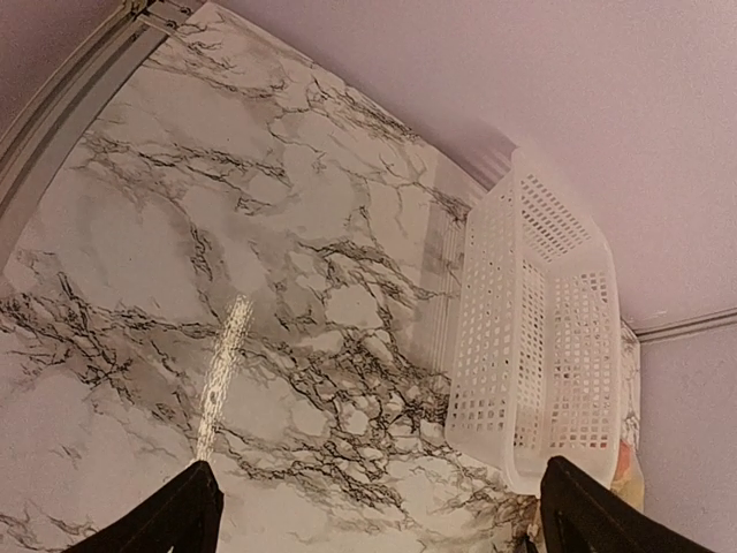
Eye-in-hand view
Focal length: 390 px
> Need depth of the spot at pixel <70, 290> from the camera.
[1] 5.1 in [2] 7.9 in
[2]
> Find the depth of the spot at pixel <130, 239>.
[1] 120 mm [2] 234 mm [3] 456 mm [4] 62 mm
[2]
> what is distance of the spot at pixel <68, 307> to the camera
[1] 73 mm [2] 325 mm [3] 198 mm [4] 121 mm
[3]
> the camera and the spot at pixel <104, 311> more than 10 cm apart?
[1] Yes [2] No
[1]
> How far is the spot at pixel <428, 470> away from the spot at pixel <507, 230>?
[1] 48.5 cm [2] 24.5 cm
[2]
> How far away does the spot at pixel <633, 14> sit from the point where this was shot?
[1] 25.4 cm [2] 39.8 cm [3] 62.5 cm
[1]
